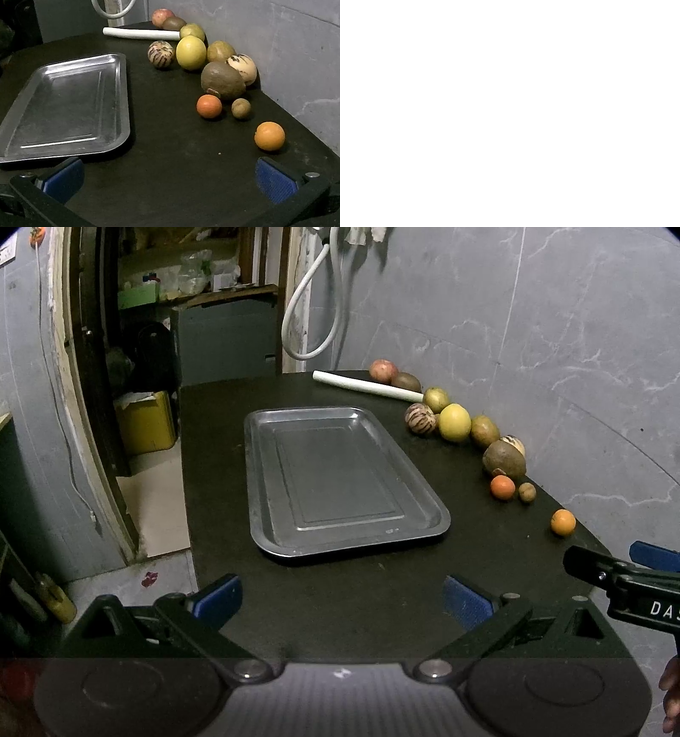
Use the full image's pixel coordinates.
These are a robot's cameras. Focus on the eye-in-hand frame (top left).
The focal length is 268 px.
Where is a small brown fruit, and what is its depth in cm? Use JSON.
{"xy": [240, 108], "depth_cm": 34.1}
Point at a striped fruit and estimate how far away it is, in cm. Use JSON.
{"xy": [160, 54], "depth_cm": 47.2}
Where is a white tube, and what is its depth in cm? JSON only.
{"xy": [140, 34], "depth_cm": 63.4}
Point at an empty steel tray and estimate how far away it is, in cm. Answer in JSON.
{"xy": [67, 106], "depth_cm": 41.4}
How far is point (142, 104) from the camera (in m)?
0.40
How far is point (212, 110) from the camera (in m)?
0.35
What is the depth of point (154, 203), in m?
0.25
